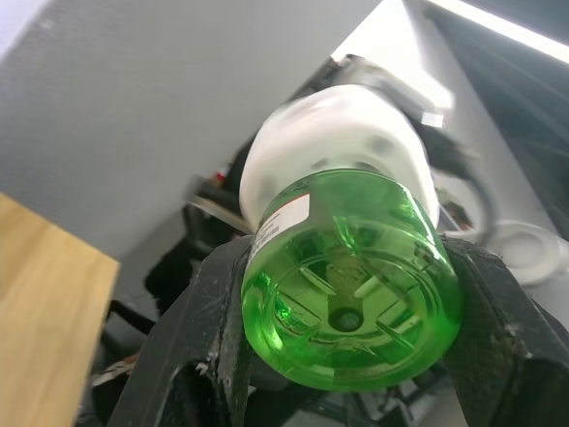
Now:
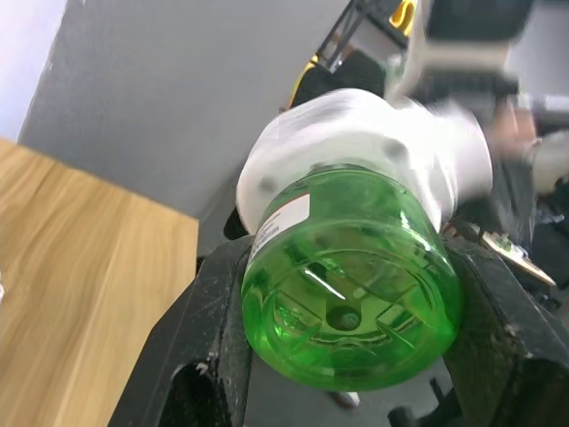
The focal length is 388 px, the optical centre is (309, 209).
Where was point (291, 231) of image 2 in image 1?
moved
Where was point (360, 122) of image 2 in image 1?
moved
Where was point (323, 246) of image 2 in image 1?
moved
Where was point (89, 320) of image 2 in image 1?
out of view
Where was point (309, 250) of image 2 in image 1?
moved
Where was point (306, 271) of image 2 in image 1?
moved
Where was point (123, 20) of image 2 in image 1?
[83, 55]
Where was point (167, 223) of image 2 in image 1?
[84, 260]
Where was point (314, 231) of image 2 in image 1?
moved
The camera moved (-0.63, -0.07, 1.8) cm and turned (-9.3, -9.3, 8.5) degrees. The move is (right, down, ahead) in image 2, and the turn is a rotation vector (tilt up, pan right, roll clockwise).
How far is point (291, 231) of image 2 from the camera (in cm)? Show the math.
In image 1: it moved, so can't triangulate
Depth by eye ≈ 7.0 cm
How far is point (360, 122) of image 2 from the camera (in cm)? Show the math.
In image 1: it moved, so can't triangulate
Depth by eye ≈ 10.3 cm
